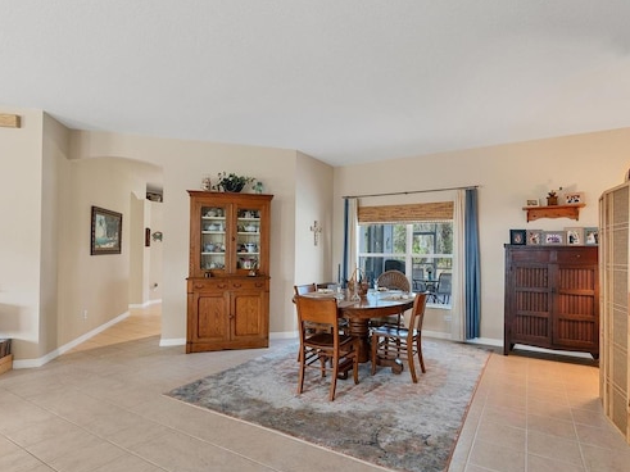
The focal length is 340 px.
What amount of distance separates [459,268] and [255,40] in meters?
3.94

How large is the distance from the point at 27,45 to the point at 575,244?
5692 mm

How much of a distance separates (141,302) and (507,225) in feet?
25.5

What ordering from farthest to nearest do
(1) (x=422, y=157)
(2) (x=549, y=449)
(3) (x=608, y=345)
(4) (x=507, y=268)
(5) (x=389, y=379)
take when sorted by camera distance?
1. (1) (x=422, y=157)
2. (4) (x=507, y=268)
3. (5) (x=389, y=379)
4. (3) (x=608, y=345)
5. (2) (x=549, y=449)

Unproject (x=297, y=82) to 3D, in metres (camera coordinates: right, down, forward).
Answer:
(-0.15, -1.40, 3.17)

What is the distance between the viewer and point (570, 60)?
2.56 meters

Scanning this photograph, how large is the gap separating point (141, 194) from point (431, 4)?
7.21 m

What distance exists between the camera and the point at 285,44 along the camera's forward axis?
259 centimetres

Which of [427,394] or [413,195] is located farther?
[413,195]

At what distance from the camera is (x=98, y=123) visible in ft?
14.7

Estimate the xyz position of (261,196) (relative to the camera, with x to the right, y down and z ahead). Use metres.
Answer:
(-0.71, -0.53, 4.76)

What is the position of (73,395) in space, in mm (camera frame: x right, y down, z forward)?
(-2147, 1444, 3193)

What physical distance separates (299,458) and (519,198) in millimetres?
4281

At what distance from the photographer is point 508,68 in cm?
272

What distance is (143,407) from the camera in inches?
114

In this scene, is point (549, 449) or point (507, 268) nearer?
point (549, 449)

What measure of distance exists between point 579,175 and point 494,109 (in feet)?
5.64

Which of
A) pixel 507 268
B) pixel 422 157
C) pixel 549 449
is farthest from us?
pixel 422 157

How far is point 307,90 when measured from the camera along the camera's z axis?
10.9ft

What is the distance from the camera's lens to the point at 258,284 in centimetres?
463

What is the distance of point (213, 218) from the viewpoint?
4.75 m

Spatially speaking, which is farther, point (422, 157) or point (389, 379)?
point (422, 157)

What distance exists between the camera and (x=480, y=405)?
2.74m
